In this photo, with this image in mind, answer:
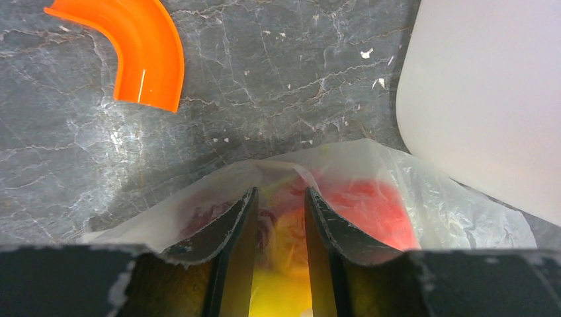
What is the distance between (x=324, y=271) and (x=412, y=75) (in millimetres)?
170

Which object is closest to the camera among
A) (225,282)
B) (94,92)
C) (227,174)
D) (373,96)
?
(225,282)

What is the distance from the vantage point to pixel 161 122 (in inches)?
6.78

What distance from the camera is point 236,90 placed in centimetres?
18.3

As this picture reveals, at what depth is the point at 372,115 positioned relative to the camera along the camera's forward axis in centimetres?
22.2

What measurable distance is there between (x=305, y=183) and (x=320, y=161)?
3.0 cm

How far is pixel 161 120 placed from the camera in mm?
172

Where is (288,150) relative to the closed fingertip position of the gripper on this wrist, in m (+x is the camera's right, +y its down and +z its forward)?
(0.004, -0.025, 0.055)

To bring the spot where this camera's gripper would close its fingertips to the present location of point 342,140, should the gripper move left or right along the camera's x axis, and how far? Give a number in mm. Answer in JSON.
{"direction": "right", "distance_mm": 45}

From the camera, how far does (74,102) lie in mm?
155

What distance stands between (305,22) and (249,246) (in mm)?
150

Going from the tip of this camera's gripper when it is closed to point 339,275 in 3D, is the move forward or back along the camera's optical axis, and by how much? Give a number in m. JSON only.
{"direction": "back", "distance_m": 0.092}

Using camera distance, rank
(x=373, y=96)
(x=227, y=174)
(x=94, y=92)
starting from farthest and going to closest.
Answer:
(x=373, y=96) → (x=227, y=174) → (x=94, y=92)

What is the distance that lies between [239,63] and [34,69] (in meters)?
0.107

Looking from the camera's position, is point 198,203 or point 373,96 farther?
point 373,96

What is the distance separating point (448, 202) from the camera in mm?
247

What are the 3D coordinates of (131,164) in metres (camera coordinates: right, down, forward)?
(-0.092, 0.003, 0.172)

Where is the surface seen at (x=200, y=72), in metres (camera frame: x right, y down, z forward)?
(-0.051, -0.053, 0.173)

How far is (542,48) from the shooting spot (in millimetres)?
125

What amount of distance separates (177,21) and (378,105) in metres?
0.151

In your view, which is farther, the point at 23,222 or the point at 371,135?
the point at 371,135

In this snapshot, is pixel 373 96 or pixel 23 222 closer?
pixel 23 222

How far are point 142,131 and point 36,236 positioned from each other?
8.5 centimetres

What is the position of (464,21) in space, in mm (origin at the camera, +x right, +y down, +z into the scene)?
(102, -79, 161)

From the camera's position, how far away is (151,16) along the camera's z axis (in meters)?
0.144

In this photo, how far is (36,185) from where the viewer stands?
0.518ft

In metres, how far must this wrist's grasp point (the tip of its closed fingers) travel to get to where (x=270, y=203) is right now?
0.025
